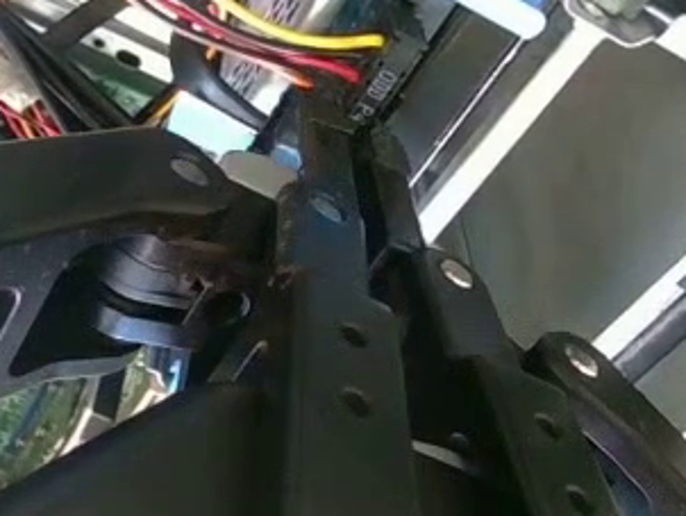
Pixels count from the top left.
[INFO] camera-to-point at [519, 494] distance: 0.085 meters
[INFO] camera-to-point at [666, 94] distance: 0.221 meters
[INFO] camera-to-point at [5, 510] distance: 0.065 meters
[INFO] camera-to-point at [346, 383] distance: 0.085 meters
